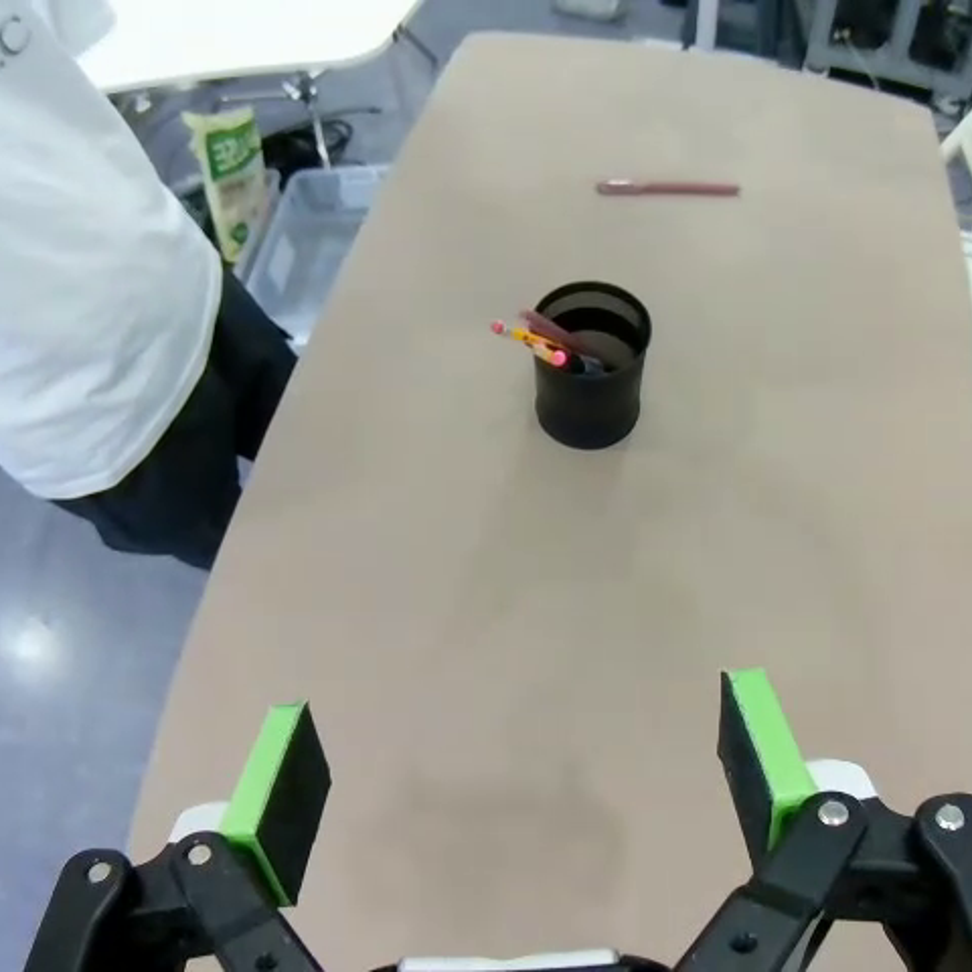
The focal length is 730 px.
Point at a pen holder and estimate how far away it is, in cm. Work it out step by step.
Position in the image: (590, 410)
Edge pixels: (589, 448), (595, 283)
Size in pixels = √((595 - 589)² + (448 - 283)²) = 165 px
Physical size ≈ 12.4 cm
Depth = focal length × physical size / size in pixels = 730 × 12.4 / 165 = 54.9 cm
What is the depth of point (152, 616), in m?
1.54
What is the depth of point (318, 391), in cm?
59.8
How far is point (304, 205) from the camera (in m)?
1.92
